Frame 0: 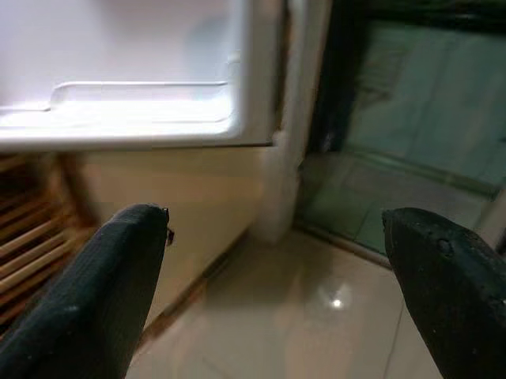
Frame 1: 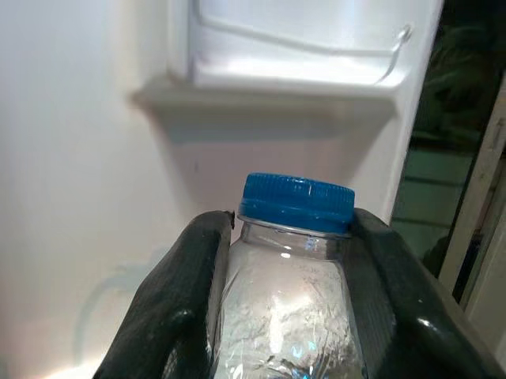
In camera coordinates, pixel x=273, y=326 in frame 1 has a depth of 77 millimetres.
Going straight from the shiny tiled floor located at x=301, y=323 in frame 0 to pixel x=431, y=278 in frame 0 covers 909 millimetres.
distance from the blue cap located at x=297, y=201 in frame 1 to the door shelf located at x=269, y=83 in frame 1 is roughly 131 millimetres
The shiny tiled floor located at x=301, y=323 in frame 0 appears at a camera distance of 902 millimetres.
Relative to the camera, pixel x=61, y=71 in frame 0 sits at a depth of 347 millimetres.
